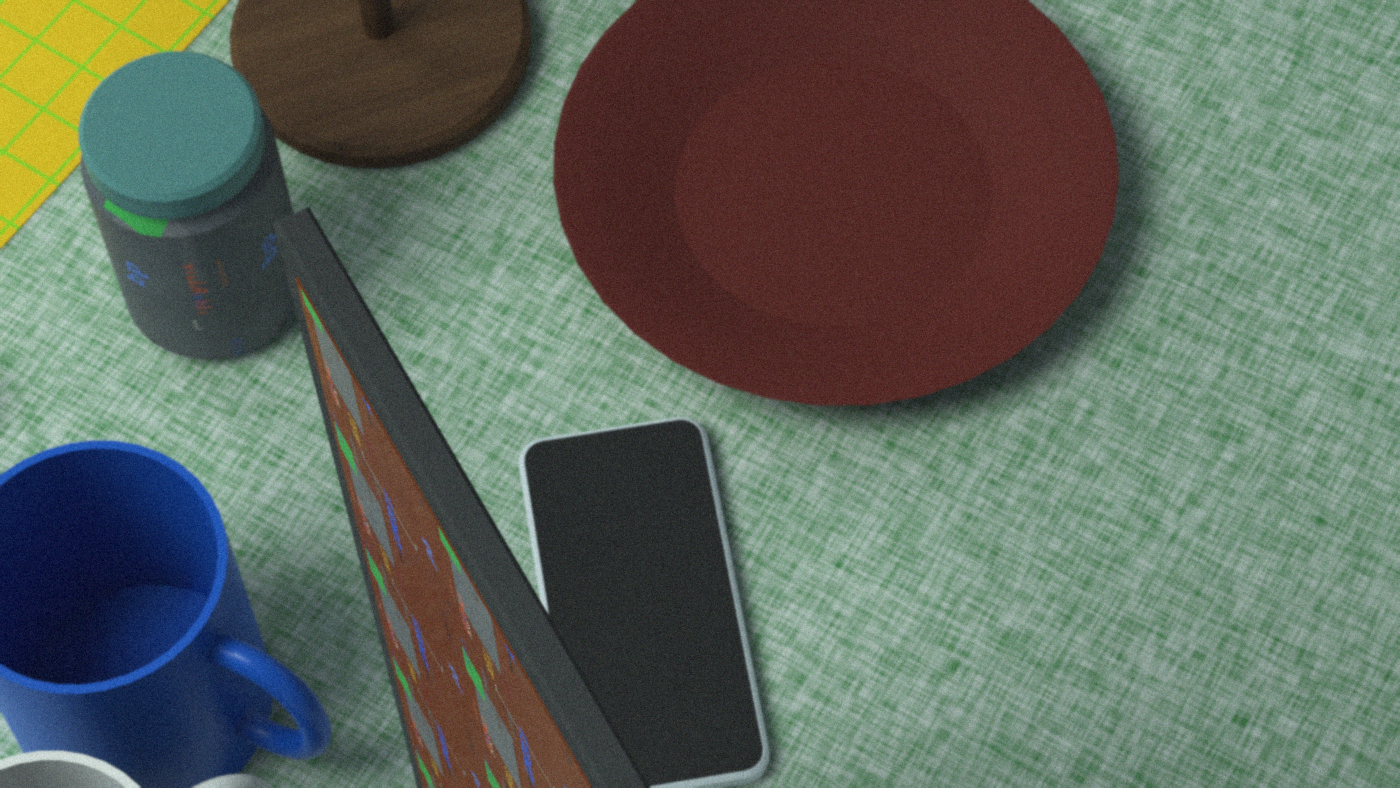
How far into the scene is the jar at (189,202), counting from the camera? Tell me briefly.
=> The depth at the jar at (189,202) is 1.001 meters.
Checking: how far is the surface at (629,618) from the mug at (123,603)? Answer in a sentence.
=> Between the surface at (629,618) and the mug at (123,603), the distance is 0.177 meters.
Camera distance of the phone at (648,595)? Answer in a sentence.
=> Measured from the camera, the phone at (648,595) is 1.033 meters away.
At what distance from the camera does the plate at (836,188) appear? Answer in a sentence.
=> Measured from the camera, the plate at (836,188) is 1.120 meters away.
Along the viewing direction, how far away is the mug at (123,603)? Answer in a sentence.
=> The distance between the camera and the mug at (123,603) comes out to 1.039 meters.
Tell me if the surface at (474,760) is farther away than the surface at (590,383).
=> No
